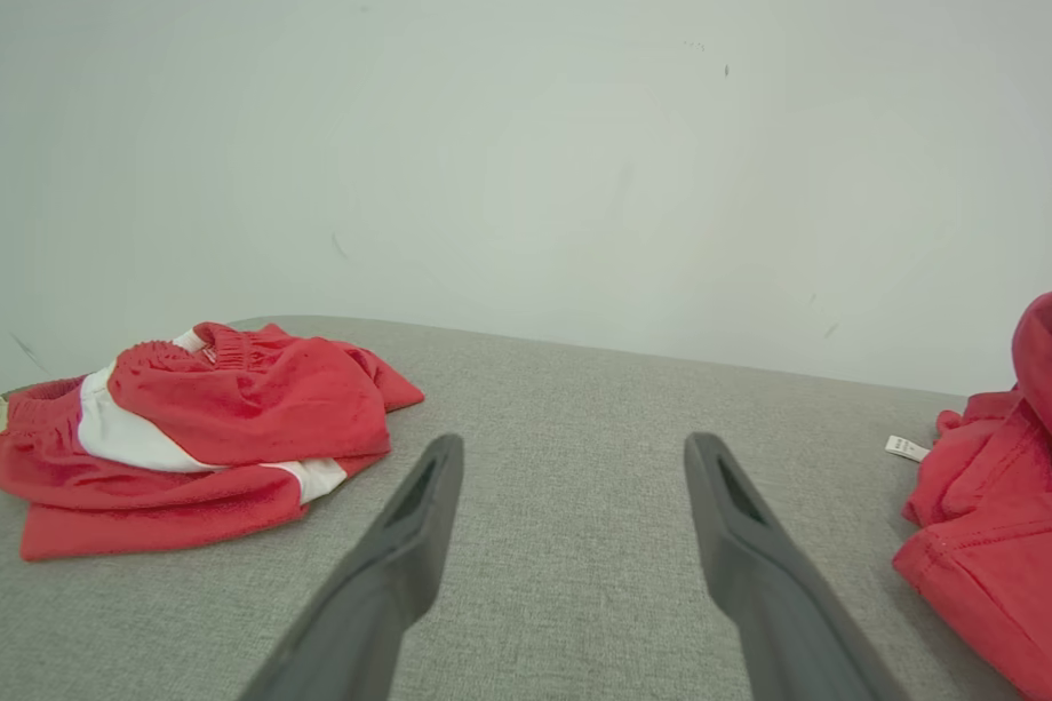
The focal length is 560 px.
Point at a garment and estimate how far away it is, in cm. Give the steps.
Location: (168, 453)
Endpoints: (175, 341), (239, 534)
Size in the image = sqrt((239 - 175)^2 + (534 - 341)^2) = 203 px
Physical size ≈ 9.1 cm
Distance = focal length * physical size / size in the image = 560 * 9.1 / 203 = 25.1 cm
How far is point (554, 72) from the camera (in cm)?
52.5
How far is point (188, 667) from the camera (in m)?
0.188
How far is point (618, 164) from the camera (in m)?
0.555
